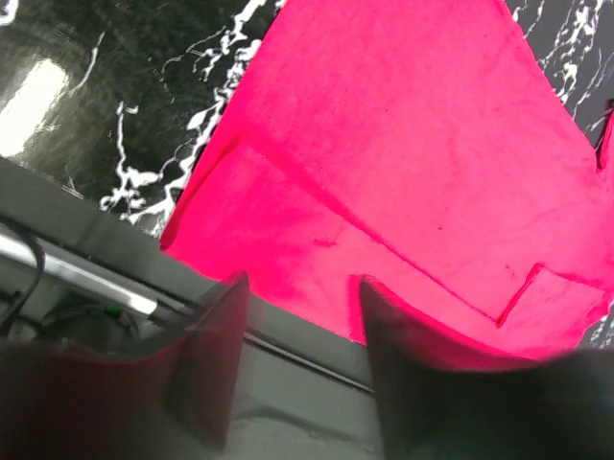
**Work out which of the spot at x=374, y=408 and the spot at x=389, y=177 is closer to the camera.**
the spot at x=389, y=177

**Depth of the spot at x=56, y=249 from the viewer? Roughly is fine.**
24 centimeters

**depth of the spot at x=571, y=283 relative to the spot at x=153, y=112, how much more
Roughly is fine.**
29 centimeters

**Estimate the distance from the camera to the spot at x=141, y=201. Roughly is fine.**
25 centimeters

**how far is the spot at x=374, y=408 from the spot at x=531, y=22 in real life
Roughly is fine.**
43 centimeters

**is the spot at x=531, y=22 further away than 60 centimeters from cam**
no

